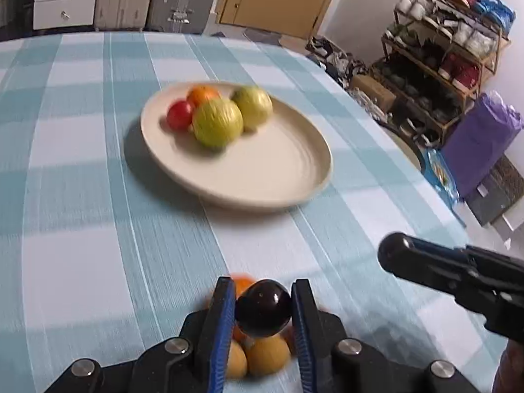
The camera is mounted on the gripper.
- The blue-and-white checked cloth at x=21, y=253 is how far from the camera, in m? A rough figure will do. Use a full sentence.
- Seen from the camera, the blue-and-white checked cloth at x=21, y=253 lies at a depth of 0.17 metres.
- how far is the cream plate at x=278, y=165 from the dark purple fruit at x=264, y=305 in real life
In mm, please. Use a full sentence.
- The distance separating the dark purple fruit at x=264, y=305 and the cream plate at x=278, y=165 is roughly 218 millimetres.
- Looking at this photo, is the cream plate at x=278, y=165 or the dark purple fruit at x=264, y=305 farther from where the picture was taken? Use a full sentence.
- Between the cream plate at x=278, y=165 and the dark purple fruit at x=264, y=305, the one lying at greater depth is the cream plate.
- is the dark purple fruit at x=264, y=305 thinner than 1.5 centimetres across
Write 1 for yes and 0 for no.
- 0
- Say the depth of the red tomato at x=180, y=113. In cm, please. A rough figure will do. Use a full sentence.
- Along the camera's viewing axis, the red tomato at x=180, y=113 is 29 centimetres out.
